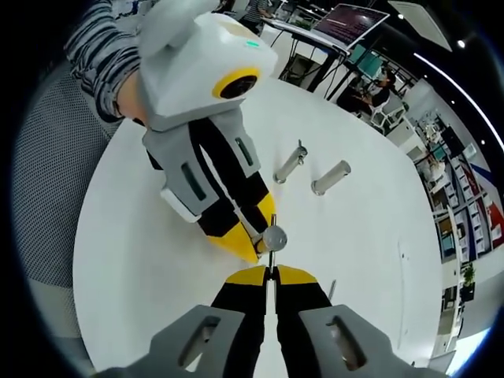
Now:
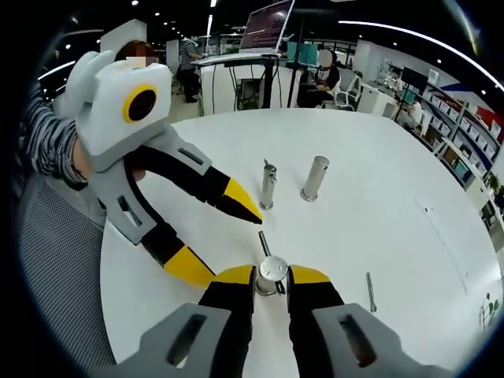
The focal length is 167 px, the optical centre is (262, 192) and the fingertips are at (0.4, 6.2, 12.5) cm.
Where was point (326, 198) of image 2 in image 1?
[330, 200]
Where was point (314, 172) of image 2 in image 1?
[333, 172]
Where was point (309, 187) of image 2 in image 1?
[322, 182]
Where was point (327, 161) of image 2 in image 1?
[349, 169]
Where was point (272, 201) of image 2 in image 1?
[285, 179]
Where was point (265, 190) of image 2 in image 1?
[287, 166]
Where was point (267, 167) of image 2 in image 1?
[300, 148]
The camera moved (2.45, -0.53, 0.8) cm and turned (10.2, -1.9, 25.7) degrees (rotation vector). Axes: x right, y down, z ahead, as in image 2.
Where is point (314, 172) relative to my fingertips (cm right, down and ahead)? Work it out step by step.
In image 1: (333, 172)
Lens distortion: too large to triangulate
Estimated depth ≈ 19.9 cm
Right of the camera ≈ 6.4 cm
Down from the camera ≈ -2.5 cm
From the fingertips = (right, down, depth) - fingertips = (6.4, -2.5, 19.9) - (0.4, 6.2, 12.5) = (6.0, -8.7, 7.4) cm
Between the fingers? no
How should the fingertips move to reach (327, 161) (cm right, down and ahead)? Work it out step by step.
In image 1: (349, 169)
Lens distortion: too large to triangulate
Estimated depth ≈ 18.9 cm
Right of the camera ≈ 7.8 cm
Down from the camera ≈ -3.7 cm
From the fingertips = (right, down, depth) - fingertips = (7.8, -3.7, 18.9) - (0.4, 6.2, 12.5) = (7.4, -9.9, 6.4) cm
Between the fingers? no
